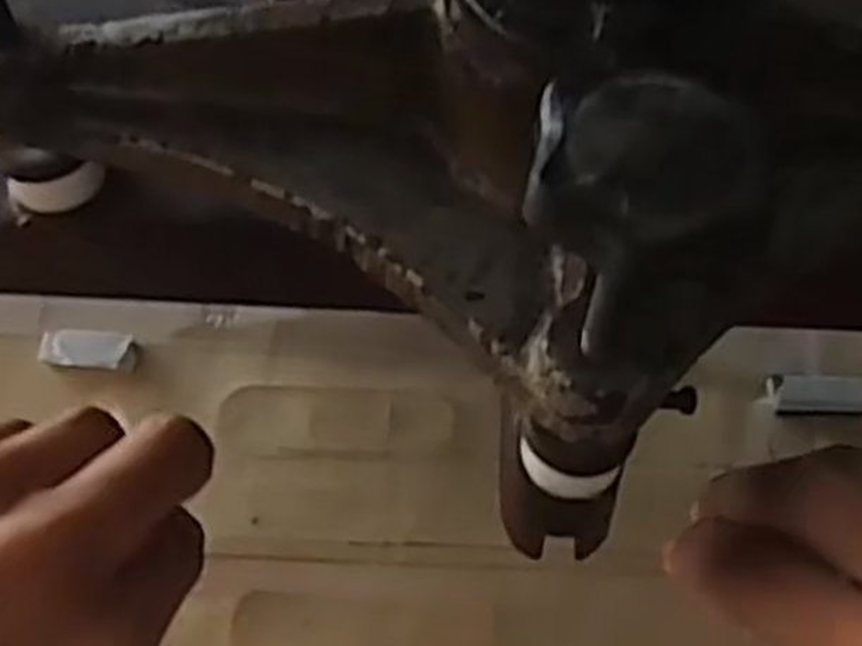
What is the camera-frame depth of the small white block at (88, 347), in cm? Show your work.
Edges: (39, 346), (138, 352)
Actual size across the line of sight ~ 2.9 cm
Apparent size = sqrt((138 - 39)**2 + (352 - 346)**2) = 99 px
Focal length ~ 1100 px
Depth = focal length * actual size / apparent size = 1100 * 2.9 / 99 = 32.2 cm
